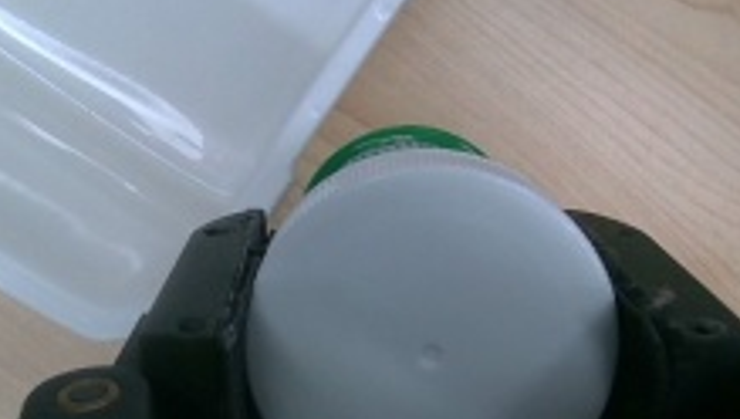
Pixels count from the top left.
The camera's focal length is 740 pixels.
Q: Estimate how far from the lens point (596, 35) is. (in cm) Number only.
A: 27
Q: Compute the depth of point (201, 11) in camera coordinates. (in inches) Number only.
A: 10
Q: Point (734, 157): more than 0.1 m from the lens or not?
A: yes
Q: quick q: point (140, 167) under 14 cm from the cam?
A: no
